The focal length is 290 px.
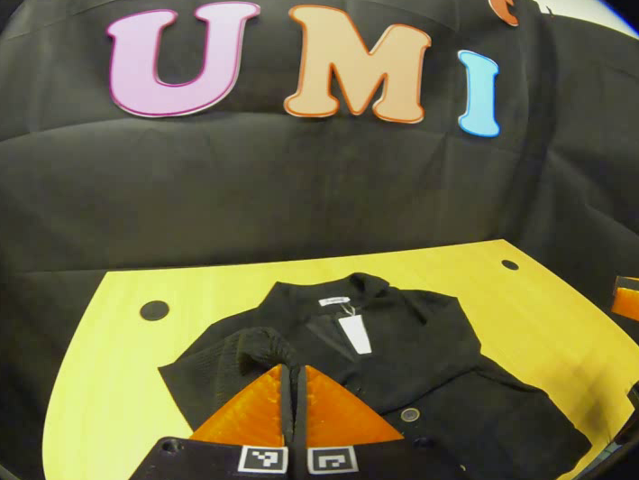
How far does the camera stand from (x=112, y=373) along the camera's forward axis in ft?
0.864

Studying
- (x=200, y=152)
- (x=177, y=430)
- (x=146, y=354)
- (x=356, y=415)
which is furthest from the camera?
(x=200, y=152)

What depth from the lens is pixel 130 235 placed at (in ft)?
1.650

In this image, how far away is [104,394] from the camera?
0.227 metres

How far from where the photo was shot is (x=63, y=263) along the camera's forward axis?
18.04 inches

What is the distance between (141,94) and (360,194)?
530mm

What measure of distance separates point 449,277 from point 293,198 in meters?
0.402

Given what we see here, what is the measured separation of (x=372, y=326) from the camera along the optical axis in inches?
16.57

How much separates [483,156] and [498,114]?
0.495 ft

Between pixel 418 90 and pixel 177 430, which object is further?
pixel 418 90

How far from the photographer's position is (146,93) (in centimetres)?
40.5

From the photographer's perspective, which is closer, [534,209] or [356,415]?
[356,415]

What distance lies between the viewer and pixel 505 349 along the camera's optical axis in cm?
38.5

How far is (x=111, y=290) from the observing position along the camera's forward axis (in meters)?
0.419

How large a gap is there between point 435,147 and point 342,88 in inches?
10.94

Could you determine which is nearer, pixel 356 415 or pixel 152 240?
pixel 356 415

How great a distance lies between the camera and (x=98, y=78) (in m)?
0.351

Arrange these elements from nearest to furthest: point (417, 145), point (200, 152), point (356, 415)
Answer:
1. point (356, 415)
2. point (200, 152)
3. point (417, 145)

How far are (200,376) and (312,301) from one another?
236 mm

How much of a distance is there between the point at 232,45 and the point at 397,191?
0.520 meters

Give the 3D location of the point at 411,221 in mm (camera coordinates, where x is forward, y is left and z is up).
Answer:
(711, -239, 54)

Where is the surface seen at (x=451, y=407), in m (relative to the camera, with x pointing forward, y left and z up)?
(0.265, -0.168, -0.229)

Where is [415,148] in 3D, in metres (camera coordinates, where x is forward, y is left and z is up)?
(0.613, -0.227, 0.242)
